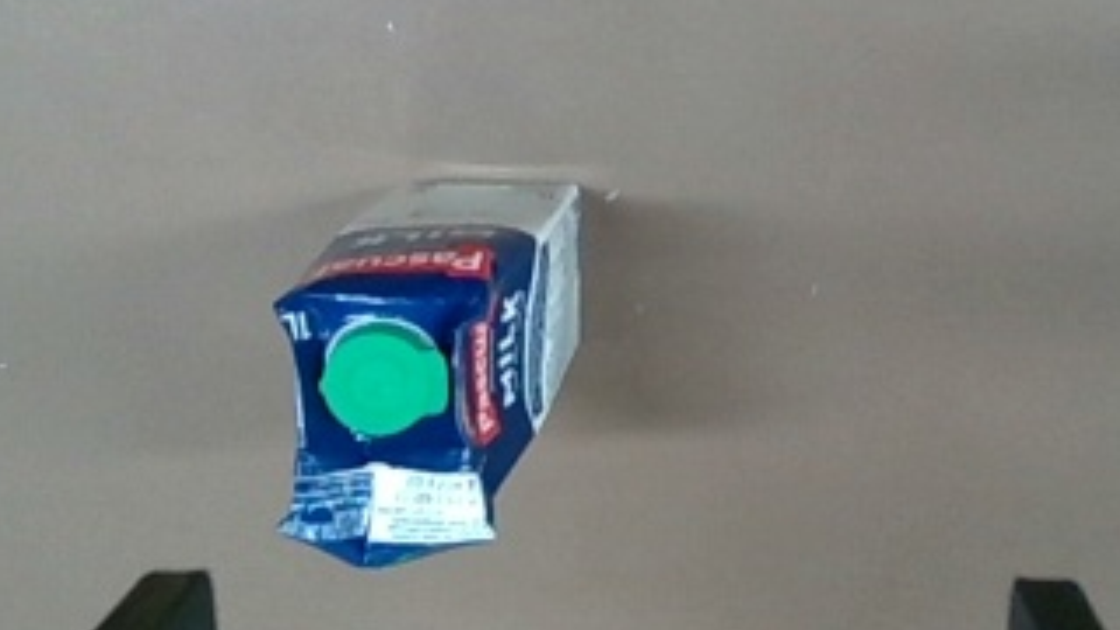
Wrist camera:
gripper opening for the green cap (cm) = 3.6
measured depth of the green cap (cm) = 38.1
